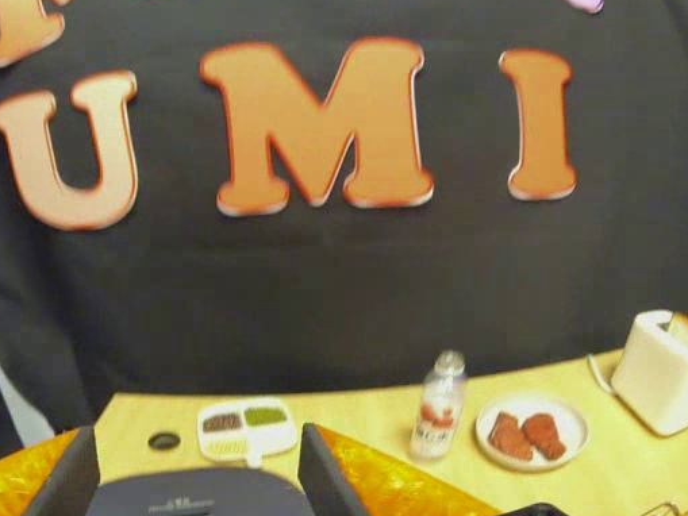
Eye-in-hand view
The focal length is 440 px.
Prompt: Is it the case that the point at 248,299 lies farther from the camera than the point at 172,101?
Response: Yes.

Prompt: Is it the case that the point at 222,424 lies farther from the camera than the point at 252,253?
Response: No.

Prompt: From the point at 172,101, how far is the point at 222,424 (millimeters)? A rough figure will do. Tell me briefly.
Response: roughly 650 mm

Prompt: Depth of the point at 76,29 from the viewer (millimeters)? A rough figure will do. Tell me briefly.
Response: The point at 76,29 sits about 612 mm away.

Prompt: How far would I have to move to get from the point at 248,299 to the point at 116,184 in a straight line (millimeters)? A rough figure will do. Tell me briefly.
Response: ~359 mm

